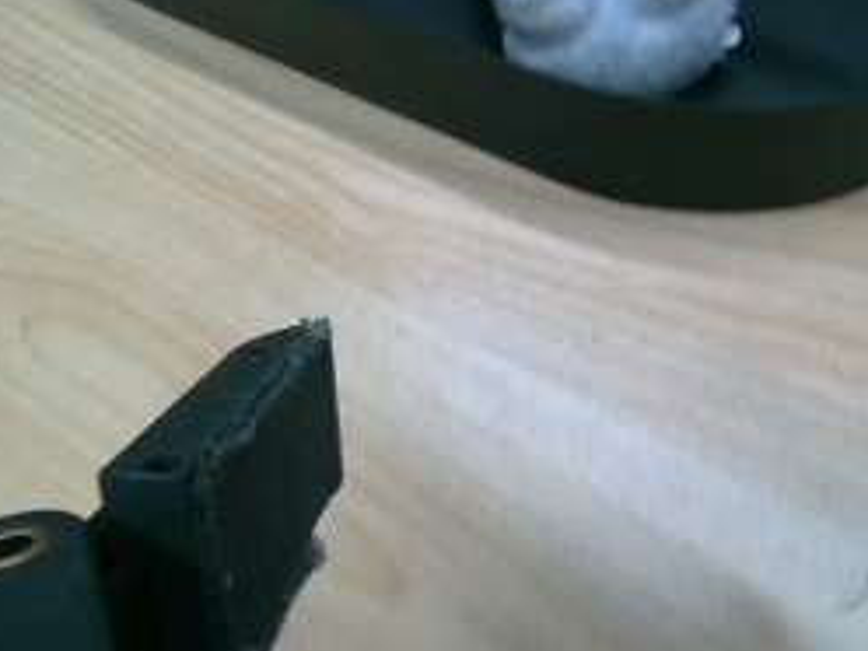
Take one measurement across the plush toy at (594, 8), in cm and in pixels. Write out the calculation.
Real size ≈ 5.7 cm
Endpoints: (495, 8), (733, 8)
Size in the image = 733 - 495 = 238 px
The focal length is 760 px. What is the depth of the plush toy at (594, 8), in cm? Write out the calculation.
Depth = focal length × real size / size in the image = 760 × 5.7 / 238 = 18.2 cm
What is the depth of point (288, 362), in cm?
8.6
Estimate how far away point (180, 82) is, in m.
0.207
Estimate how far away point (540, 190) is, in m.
0.179
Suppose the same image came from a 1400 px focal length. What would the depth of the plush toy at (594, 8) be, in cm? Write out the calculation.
Depth = focal length × real size / size in the image = 1400 × 5.7 / 238 = 33.5 cm
